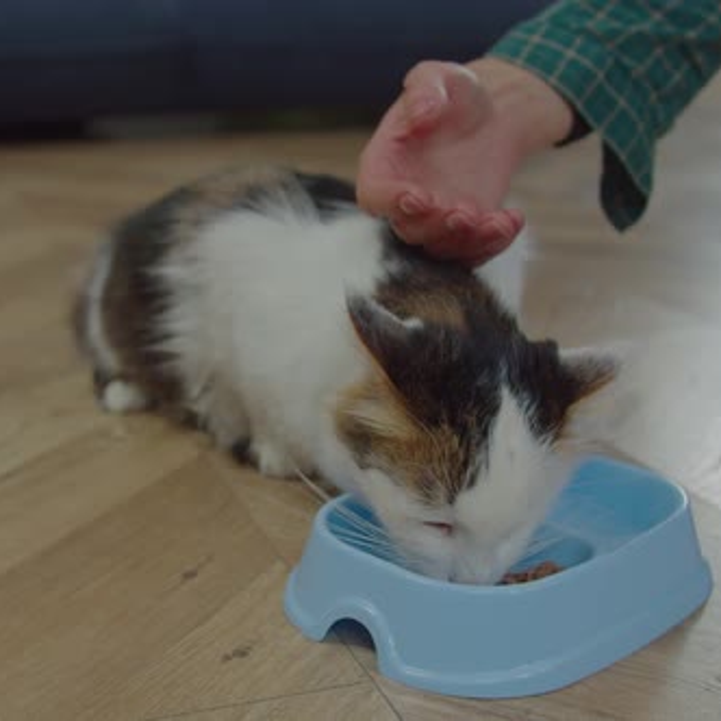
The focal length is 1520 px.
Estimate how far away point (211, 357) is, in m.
0.822
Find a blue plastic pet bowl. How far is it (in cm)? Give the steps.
Position in the image: (515, 620)
Endpoints: (298, 624), (702, 563)
Apparent size = √((702 − 298)² + (624 − 563)²) = 409 px
Real size ≈ 17.2 cm
Depth = focal length × real size / apparent size = 1520 × 17.2 / 409 = 63.9 cm
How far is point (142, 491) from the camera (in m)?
0.791
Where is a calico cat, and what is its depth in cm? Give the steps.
Position in the image: (344, 359)
Endpoints: (105, 242), (570, 472)
Apparent size = √((570 − 105)² + (472 − 242)²) = 519 px
Real size ≈ 24.9 cm
Depth = focal length × real size / apparent size = 1520 × 24.9 / 519 = 72.9 cm
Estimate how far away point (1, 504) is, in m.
0.777
